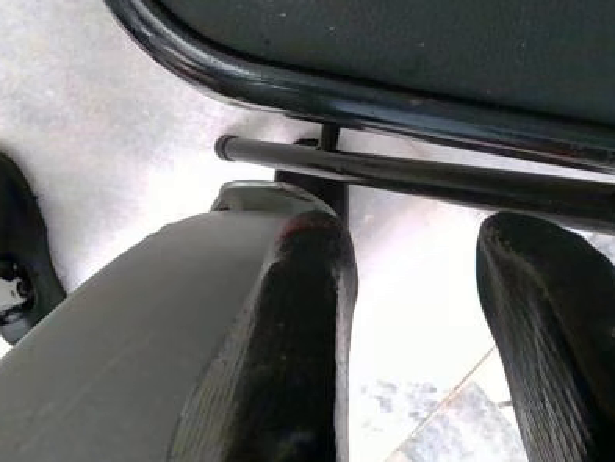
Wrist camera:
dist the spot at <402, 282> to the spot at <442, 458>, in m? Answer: That's roughly 0.191 m.
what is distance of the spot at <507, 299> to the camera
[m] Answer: 0.086 m from the camera.
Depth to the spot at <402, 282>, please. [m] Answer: 0.636 m from the camera.
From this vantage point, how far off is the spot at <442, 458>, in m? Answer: Approximately 0.662 m.
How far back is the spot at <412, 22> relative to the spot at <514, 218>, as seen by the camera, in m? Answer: 0.085 m behind.
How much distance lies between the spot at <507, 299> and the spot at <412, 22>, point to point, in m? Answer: My estimate is 0.117 m.
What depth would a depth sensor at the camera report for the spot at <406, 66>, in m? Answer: The depth is 0.182 m.
